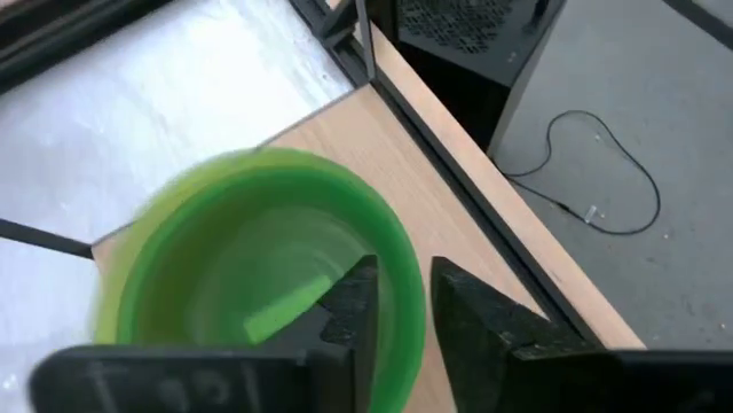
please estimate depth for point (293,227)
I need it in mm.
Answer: Point (293,227) sits about 167 millimeters away.
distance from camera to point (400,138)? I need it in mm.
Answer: Close to 220 millimeters.
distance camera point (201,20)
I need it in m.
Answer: 0.341 meters.
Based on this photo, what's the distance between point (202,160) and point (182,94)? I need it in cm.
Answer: Looks like 6.9 centimeters.
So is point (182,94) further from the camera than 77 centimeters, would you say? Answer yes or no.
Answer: no
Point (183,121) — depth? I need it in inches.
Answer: Roughly 12.1 inches from the viewpoint.
